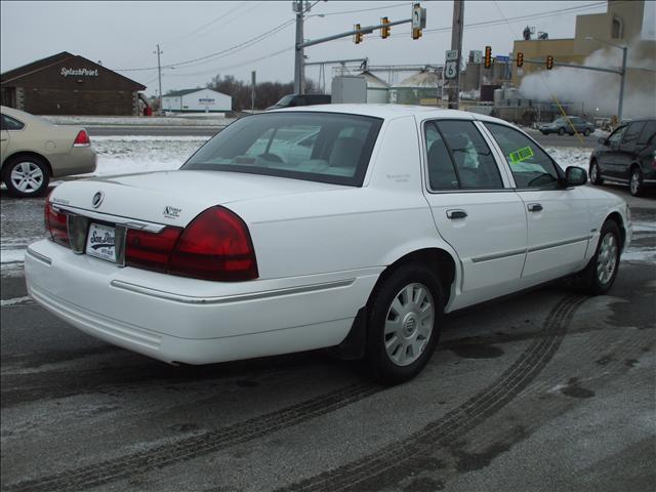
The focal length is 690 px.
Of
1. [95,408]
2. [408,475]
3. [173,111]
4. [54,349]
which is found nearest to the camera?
[408,475]

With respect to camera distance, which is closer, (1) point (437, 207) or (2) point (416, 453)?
(2) point (416, 453)

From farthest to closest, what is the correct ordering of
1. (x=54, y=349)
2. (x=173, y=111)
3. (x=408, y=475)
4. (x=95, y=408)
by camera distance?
1. (x=173, y=111)
2. (x=54, y=349)
3. (x=95, y=408)
4. (x=408, y=475)

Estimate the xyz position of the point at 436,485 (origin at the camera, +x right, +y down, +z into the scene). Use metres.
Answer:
(0.45, 1.01, 2.92)

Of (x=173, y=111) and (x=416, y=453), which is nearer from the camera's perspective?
(x=416, y=453)

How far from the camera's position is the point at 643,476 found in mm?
3055

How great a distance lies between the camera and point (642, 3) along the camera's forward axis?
72688 millimetres

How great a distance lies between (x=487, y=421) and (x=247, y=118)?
2.58 m

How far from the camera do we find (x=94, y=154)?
1155 cm

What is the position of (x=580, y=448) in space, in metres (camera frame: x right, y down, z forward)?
(1.20, 0.96, 3.28)

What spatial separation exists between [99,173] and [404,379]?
11354 mm

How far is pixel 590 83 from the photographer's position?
252ft

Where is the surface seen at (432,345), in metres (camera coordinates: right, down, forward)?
(0.62, 0.59, 4.13)

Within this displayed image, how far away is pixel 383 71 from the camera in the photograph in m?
65.7

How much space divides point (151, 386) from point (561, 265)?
10.3ft

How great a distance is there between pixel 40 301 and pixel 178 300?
1198mm

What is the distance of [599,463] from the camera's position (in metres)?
3.15

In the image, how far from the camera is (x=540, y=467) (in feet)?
10.2

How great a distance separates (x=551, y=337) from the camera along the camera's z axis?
4953 mm

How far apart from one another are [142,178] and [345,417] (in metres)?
1.68

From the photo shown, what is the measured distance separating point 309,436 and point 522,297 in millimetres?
3280

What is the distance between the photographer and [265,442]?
3.25 metres

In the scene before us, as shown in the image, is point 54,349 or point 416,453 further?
point 54,349
